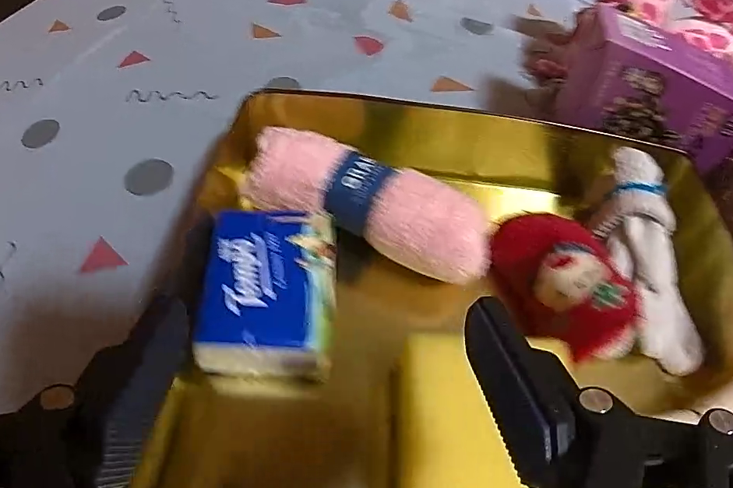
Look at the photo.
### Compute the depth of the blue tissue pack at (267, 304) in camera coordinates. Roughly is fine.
18 cm

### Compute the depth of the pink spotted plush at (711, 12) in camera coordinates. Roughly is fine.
30 cm

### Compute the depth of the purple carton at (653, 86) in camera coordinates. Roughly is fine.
22 cm

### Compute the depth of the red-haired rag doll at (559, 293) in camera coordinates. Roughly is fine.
19 cm

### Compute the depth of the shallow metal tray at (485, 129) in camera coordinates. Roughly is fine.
25 cm

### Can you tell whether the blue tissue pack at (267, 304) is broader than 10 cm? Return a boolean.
False

